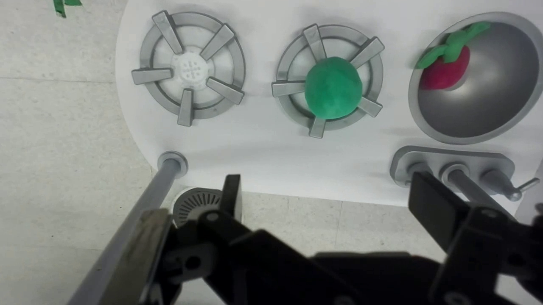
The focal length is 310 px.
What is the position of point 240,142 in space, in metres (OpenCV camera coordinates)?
(-0.046, -0.016, 0.458)

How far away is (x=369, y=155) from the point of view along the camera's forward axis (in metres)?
0.448

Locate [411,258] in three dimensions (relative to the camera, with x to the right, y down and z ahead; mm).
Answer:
(43, 32, 96)

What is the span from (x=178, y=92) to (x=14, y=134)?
2.852 feet

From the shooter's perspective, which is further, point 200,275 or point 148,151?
point 148,151

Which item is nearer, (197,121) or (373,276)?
(373,276)

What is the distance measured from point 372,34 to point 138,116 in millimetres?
335

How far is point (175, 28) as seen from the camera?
0.396 metres

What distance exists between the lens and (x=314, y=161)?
46.0 centimetres

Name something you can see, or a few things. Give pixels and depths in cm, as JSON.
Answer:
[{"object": "tap nozzle", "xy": [468, 189], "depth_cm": 36.7}, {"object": "toy strawberry", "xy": [447, 70], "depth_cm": 39.4}]

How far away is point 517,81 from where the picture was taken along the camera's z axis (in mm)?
389

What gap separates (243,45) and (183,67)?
8.4 cm

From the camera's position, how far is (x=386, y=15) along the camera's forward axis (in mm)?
378

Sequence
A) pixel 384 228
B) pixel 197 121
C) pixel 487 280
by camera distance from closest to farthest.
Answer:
pixel 487 280 → pixel 197 121 → pixel 384 228

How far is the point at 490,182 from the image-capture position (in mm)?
404

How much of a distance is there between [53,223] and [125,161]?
0.395 metres

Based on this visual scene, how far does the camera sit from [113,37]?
844mm

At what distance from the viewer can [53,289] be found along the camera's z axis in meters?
1.237
